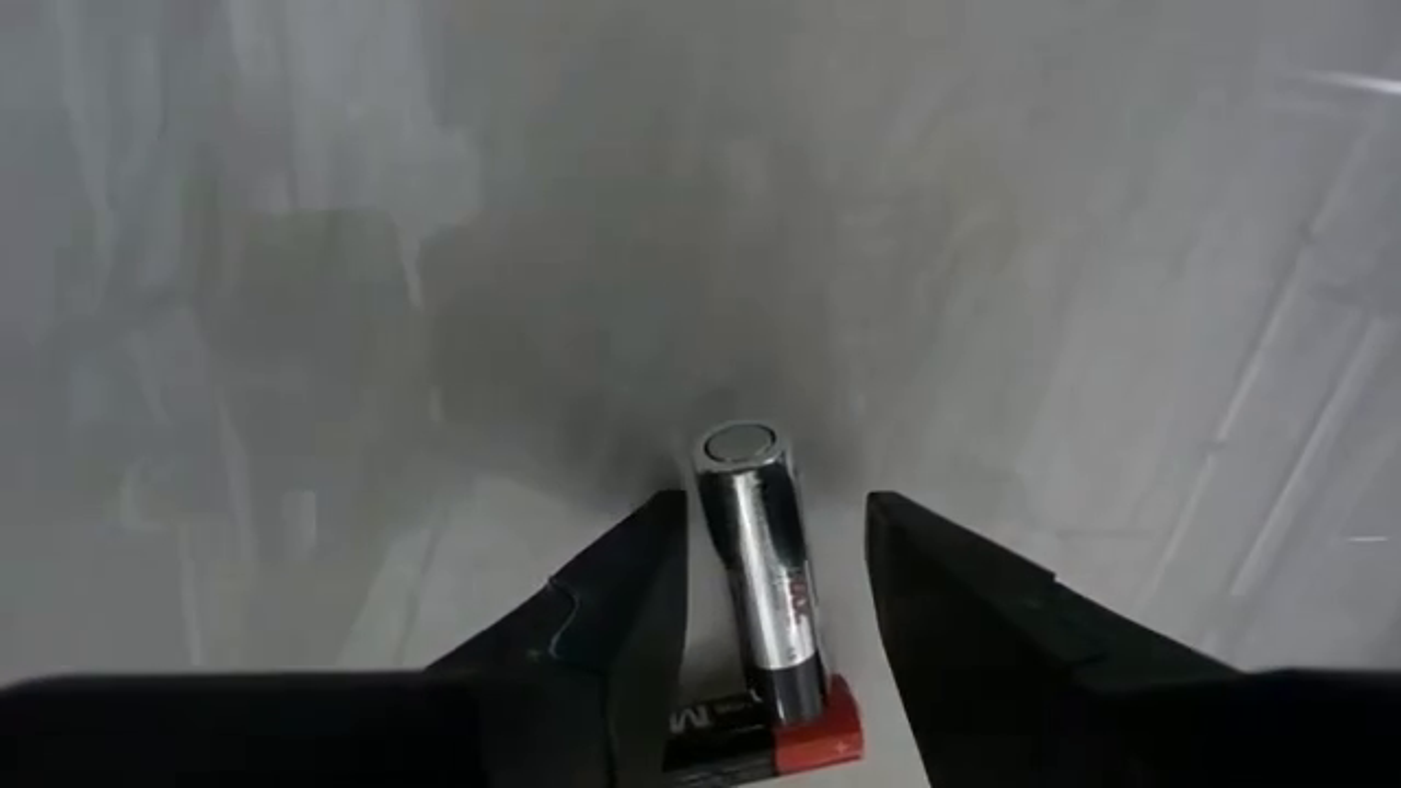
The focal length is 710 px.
[request] I'm about to grab the bigger Duracell. How wide is it?
[reply] 1.2 centimeters
[request] Camera-to-bigger Duracell range?
1: 5.4 centimeters
2: 9.8 centimeters
3: 1.7 centimeters
4: 3.0 centimeters
[reply] 2
